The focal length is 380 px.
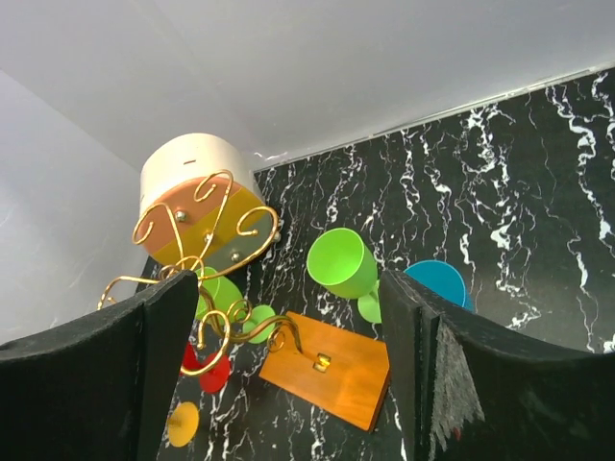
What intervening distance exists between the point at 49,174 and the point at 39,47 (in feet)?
0.880

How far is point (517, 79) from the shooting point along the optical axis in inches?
26.99

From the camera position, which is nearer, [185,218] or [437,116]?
[185,218]

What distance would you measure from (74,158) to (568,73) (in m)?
1.068

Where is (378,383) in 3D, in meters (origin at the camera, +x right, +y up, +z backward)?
(0.098, -0.209, -0.528)

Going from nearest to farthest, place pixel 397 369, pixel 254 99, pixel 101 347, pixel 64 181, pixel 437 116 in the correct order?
pixel 101 347, pixel 397 369, pixel 437 116, pixel 254 99, pixel 64 181

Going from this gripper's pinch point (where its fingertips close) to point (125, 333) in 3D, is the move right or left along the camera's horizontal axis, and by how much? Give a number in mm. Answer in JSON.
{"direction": "left", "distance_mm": 35}

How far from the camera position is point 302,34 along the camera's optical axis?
68.0cm

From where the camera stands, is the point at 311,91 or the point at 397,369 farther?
the point at 311,91

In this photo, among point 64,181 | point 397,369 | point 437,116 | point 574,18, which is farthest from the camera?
point 64,181

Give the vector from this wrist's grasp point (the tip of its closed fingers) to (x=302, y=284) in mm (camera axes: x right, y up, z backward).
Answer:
(-3, -78, -562)

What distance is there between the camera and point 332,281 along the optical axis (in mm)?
530

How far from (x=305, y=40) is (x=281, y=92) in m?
0.128

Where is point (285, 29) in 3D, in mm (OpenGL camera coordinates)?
(-40, 370, -678)

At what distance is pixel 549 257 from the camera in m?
0.517

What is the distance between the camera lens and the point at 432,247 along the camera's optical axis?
61.4cm

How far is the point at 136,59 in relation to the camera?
2.519 ft

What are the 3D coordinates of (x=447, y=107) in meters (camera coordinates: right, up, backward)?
(0.277, 0.253, -0.748)

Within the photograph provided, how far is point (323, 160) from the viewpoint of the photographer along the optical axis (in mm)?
860

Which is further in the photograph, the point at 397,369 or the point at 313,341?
the point at 313,341

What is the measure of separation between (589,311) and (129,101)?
0.950 m

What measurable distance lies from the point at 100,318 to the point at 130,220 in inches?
40.87

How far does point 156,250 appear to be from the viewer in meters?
0.691

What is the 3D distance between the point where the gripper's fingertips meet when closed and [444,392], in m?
0.080

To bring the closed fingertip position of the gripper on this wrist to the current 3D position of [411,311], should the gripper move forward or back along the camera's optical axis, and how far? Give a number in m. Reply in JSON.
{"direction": "back", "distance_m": 0.046}

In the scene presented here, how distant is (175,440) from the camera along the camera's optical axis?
0.672m

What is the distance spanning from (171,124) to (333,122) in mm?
395
